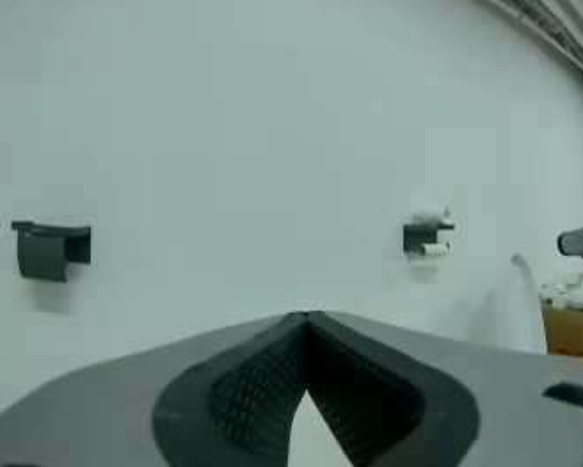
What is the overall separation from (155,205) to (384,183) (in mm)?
732

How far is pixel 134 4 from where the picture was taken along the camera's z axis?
59.4 cm

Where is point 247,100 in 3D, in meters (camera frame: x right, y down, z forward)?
(-0.135, -0.397, 0.735)

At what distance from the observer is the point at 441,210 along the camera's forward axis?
0.85 metres

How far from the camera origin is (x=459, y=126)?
1.02 metres

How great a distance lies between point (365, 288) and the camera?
2.895ft

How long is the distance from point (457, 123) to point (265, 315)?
3.658 feet

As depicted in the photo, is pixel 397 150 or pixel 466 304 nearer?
pixel 397 150

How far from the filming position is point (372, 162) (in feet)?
2.88

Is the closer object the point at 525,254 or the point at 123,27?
the point at 123,27

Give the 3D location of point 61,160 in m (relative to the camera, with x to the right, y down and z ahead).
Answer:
(-0.631, -0.171, 0.589)

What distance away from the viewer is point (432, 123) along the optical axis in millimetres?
966

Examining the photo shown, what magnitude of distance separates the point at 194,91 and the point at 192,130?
0.399 ft

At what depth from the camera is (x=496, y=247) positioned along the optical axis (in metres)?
1.11

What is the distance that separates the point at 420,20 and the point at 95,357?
71.36 inches

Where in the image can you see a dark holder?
(52, 247)

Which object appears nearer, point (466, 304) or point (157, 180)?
point (157, 180)

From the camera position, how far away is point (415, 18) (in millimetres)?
938
